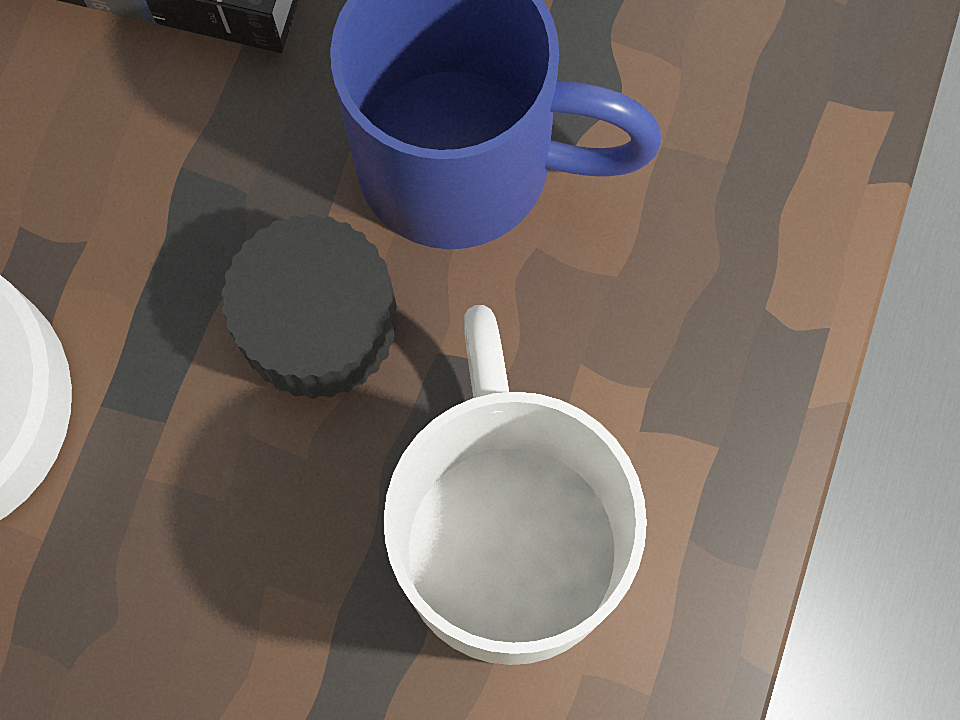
> the camera and the cap at (x=311, y=306) less than 9 inches apart?
no
> Estimate how far from the lens the mug at (x=513, y=517) is. Report lengths in inches. Digits only.
19.5
> Let me know the depth of pixel (x=496, y=658). Report lengths in inches. Digits only.
17.8
> Let me know the depth of pixel (x=561, y=586). Report lengths in inches. Digits only.
19.3
